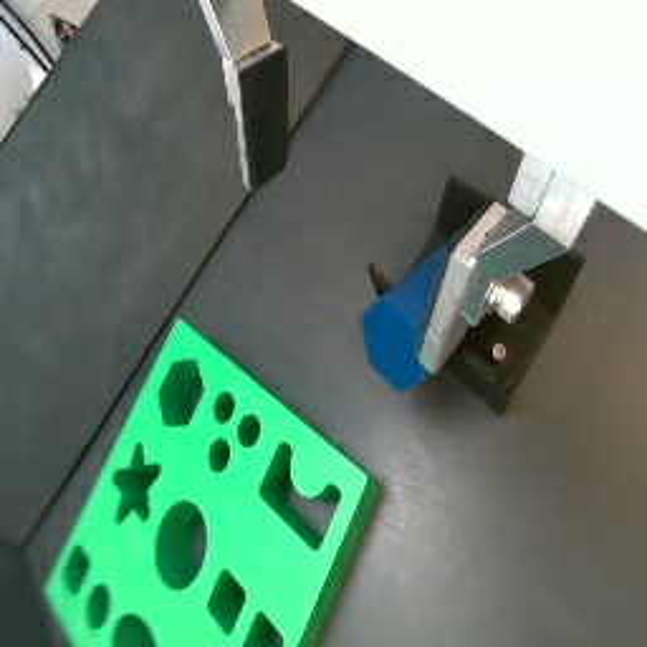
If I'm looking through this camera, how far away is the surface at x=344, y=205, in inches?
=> Close to 16.8 inches.
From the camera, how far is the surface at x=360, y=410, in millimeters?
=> Estimated at 360 millimeters.
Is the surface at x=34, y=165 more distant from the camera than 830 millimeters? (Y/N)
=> N.
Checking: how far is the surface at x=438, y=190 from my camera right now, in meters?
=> The depth is 0.391 meters.
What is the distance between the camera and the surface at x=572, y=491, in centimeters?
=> 28.7 centimeters from the camera.
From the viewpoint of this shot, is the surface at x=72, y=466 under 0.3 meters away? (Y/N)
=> N.
